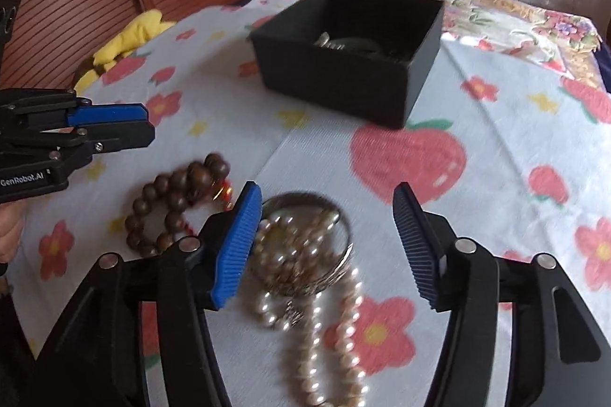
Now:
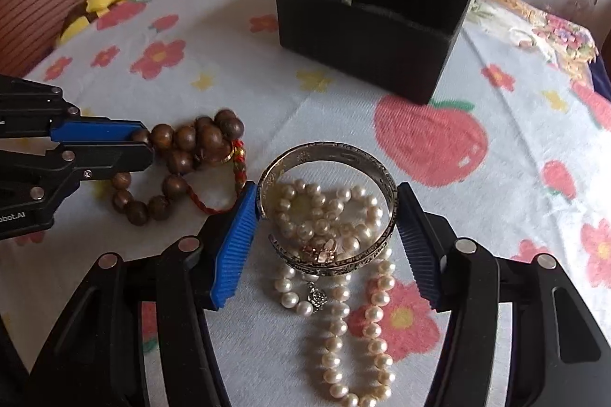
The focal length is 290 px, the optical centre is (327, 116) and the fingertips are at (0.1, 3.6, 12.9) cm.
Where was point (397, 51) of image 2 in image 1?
[363, 82]
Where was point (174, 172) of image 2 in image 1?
[174, 209]
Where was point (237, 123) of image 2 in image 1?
[223, 164]
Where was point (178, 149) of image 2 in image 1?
[175, 189]
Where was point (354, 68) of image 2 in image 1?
[332, 102]
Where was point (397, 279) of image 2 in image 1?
[367, 297]
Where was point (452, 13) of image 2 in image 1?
[419, 36]
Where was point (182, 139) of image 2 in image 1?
[177, 181]
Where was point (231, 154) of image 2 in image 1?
[219, 192]
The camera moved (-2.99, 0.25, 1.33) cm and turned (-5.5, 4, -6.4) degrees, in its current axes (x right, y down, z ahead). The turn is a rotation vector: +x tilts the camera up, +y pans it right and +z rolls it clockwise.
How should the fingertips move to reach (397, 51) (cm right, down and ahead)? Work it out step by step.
Match in image 1: (363, 82)
Lens distortion: small
With the camera's turn undone = (363, 82) rotated by (5.5, -4, 6.4) degrees = (348, 57)
Shift in x = 348 − 397 = -49 px
Pixels from centre = 348 − 327 = 21 px
Depth = (focal length × move right − pixels from centre × move ahead) ÷ shift = (290 × (-2.99) − 21 × 1.33) ÷ (-49) = (-867.1 − 27.93) ÷ (-49) = -895.03 ÷ (-49) = 18.3 cm
Right of the camera ≈ 4.6 cm
Down from the camera ≈ -4.3 cm
Offset = (right, down, depth) − fingertips = (4.6, -4.3, 18.3) − (0.1, 3.6, 12.9) = (4.5, -7.9, 5.4) cm
Would the fingertips close on that exact spot? no
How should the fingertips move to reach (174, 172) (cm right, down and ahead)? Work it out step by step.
Match in image 1: (174, 209)
Lens distortion: too large to triangulate
Depth ≈ 13.9 cm
Right of the camera ≈ -8.2 cm
Down from the camera ≈ 3.0 cm
Offset = (right, down, depth) − fingertips = (-8.2, 3.0, 13.9) − (0.1, 3.6, 12.9) = (-8.3, -0.6, 1.0) cm
Would the fingertips close on that exact spot? no
